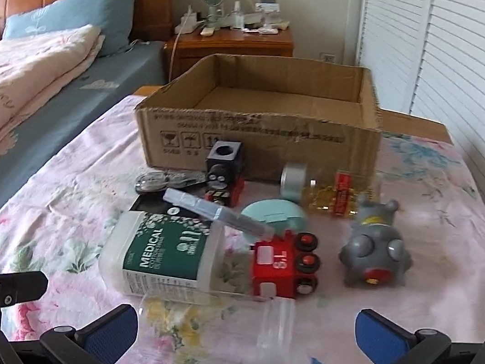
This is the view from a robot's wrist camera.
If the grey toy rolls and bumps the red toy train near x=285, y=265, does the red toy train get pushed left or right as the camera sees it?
Left
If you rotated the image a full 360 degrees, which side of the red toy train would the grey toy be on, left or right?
Right
